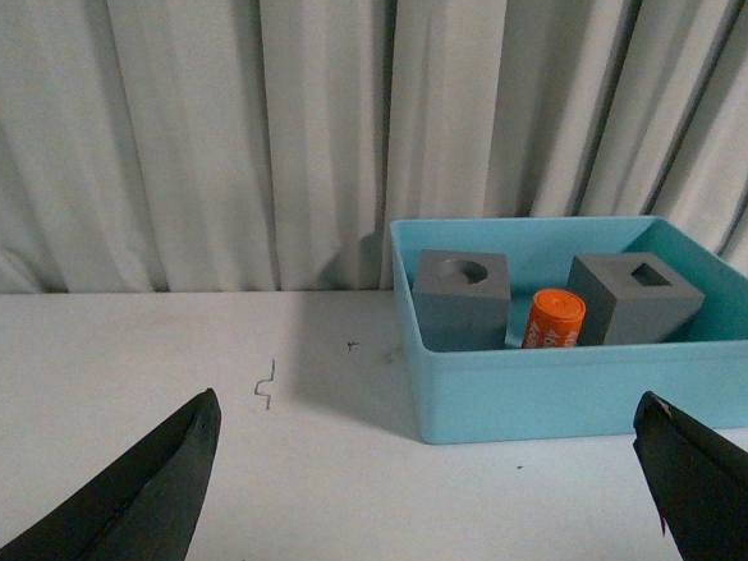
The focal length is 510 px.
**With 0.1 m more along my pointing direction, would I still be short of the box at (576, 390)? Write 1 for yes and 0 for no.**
1

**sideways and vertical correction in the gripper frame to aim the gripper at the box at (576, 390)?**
0.151 m to the right; 0.196 m down

